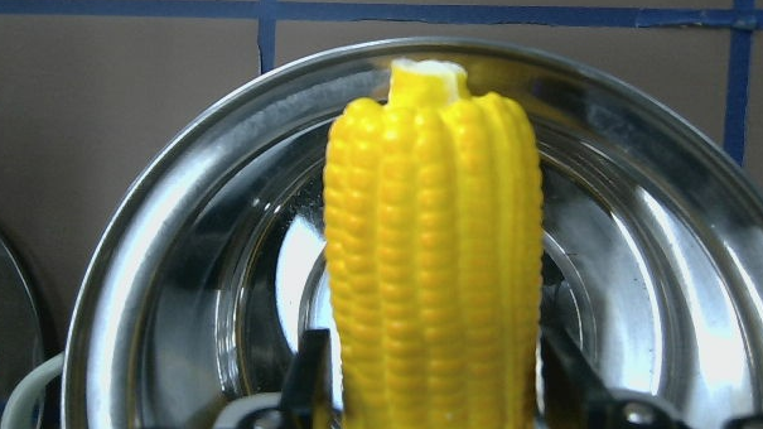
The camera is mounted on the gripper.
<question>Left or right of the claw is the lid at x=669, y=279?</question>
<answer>right</answer>
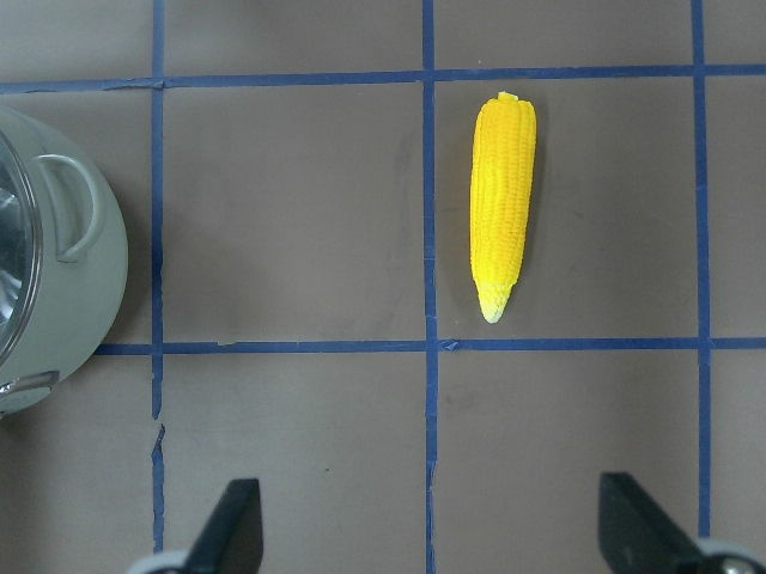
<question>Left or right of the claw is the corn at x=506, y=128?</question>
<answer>right</answer>
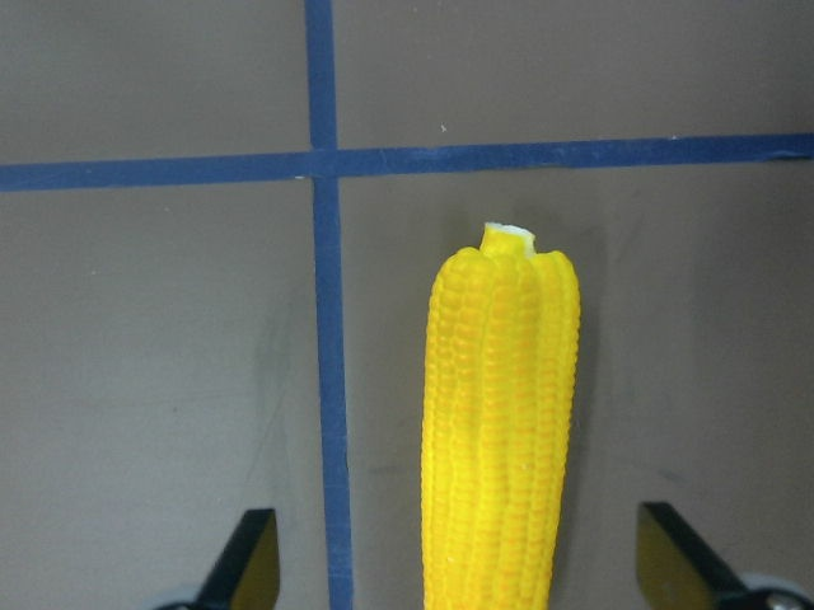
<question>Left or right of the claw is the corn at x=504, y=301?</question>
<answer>right</answer>
